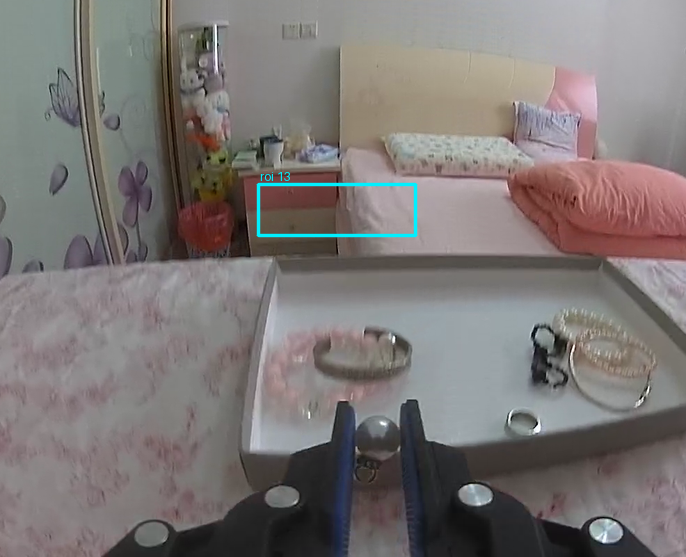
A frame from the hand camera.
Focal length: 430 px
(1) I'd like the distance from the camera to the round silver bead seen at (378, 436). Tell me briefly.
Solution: The depth is 11.4 cm.
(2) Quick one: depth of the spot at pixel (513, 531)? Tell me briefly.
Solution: 5.9 cm or so.
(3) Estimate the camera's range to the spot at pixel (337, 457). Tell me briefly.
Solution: It's about 8.6 cm away.
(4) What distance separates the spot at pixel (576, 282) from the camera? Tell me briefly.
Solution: 37.6 cm or so.
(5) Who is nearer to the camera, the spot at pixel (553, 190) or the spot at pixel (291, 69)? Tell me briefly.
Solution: The spot at pixel (553, 190), by the look of it.
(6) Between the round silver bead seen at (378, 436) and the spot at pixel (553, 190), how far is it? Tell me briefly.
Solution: They're about 135.0 cm apart.
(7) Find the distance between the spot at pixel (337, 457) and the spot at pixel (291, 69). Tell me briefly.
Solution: 222.0 cm or so.
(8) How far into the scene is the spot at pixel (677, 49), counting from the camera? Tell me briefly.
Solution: Roughly 190.4 cm.
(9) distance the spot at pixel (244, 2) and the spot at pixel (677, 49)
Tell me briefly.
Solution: Best guess: 271.7 cm.
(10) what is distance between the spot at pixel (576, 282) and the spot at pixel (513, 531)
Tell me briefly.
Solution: roughly 37.7 cm
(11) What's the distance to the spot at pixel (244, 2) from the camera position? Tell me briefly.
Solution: Depth: 179.6 cm.
